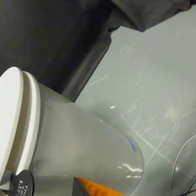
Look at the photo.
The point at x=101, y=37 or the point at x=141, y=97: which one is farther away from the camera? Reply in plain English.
Of the pair the point at x=101, y=37 and the point at x=141, y=97, the one farther out is the point at x=101, y=37.
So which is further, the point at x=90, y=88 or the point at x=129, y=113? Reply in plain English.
Given the point at x=90, y=88 and the point at x=129, y=113, the farther one from the lens is the point at x=90, y=88.
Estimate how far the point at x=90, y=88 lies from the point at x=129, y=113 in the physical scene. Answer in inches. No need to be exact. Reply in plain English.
The 3D distance between the point at x=129, y=113 and the point at x=90, y=88 comes to 11 inches.
